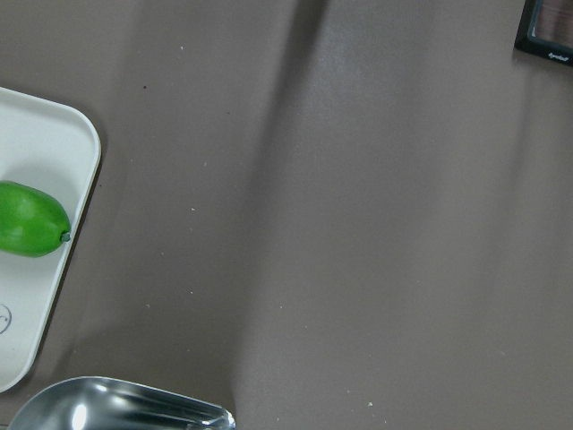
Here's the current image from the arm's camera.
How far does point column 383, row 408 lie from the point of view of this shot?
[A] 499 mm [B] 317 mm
B
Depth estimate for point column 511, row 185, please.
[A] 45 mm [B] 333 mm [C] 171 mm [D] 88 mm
B
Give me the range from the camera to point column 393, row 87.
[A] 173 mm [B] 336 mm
B
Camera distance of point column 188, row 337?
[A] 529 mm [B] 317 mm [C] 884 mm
B
